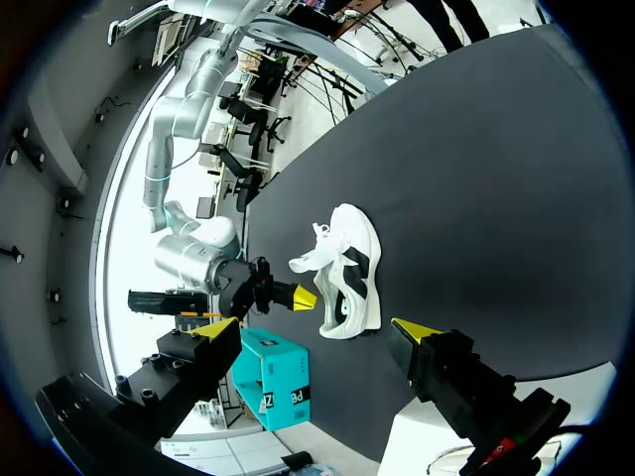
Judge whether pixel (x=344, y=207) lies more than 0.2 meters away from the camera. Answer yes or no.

yes

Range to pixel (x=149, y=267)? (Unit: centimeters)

239.2

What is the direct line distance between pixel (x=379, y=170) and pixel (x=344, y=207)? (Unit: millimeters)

121

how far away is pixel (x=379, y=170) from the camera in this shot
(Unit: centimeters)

44.3

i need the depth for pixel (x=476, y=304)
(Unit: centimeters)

24.8

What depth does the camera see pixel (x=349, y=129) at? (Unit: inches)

21.2

